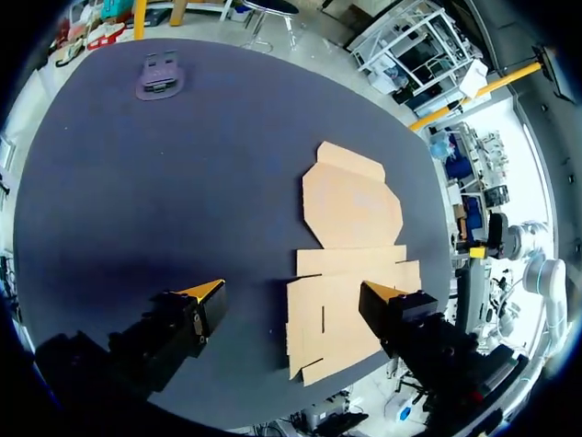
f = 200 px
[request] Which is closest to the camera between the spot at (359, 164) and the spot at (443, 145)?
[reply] The spot at (359, 164)
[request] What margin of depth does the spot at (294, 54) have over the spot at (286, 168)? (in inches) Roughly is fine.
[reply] 50 inches
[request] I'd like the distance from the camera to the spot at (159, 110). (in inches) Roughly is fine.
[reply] 8 inches
